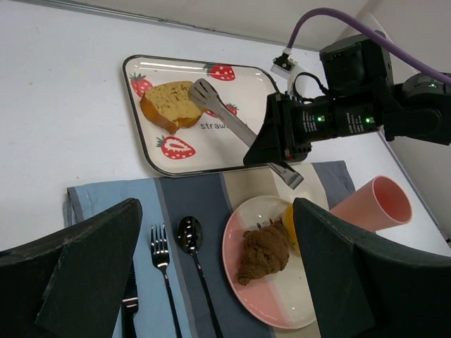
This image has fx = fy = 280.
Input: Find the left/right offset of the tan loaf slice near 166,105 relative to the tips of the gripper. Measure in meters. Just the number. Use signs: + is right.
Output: -0.098
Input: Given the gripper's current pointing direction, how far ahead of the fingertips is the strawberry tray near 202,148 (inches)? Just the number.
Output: 10.4
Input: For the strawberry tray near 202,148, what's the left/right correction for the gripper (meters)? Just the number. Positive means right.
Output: -0.038
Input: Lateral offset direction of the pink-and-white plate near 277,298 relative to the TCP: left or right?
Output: right
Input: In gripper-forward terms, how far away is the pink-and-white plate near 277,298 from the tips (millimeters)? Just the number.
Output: 30
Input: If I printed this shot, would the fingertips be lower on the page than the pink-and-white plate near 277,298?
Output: no
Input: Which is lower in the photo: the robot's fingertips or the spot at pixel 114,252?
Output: the spot at pixel 114,252
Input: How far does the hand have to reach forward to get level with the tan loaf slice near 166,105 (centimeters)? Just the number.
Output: 30.9
